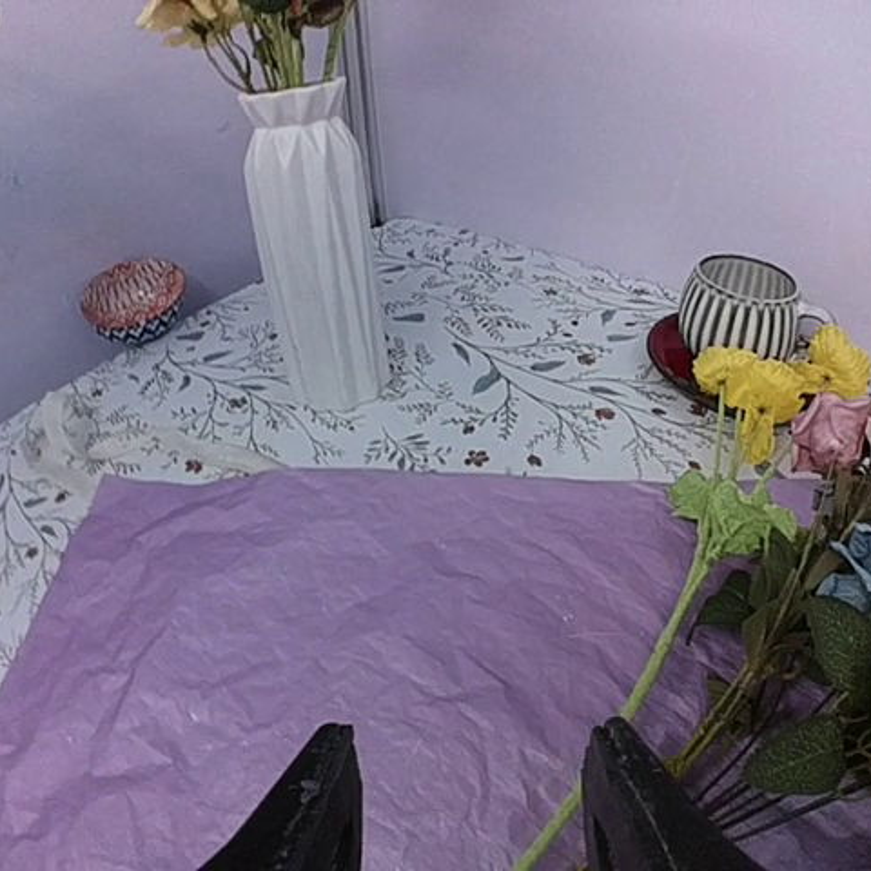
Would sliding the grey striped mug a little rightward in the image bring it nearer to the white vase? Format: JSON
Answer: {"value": "no"}
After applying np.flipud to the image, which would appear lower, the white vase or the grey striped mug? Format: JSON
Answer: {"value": "the white vase"}
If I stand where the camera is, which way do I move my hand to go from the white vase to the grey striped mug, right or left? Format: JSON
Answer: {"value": "right"}
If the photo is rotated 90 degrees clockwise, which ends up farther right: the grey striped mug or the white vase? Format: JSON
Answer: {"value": "the white vase"}
